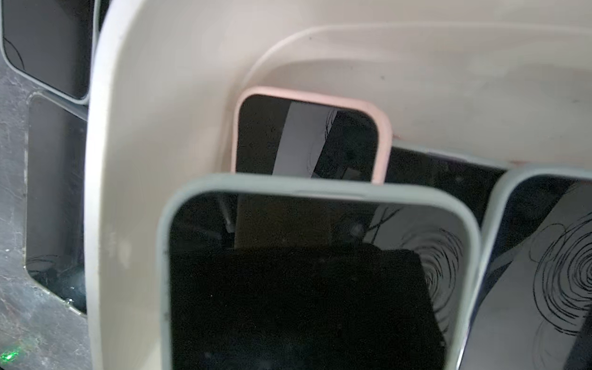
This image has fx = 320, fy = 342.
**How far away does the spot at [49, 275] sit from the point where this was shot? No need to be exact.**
25 centimetres.

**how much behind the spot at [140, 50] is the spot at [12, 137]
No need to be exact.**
13 centimetres.

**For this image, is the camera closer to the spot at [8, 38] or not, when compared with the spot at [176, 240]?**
No.

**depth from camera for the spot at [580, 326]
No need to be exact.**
12 centimetres.

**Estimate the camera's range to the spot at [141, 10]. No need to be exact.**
10 centimetres.

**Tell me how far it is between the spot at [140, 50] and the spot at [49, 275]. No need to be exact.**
23 centimetres.

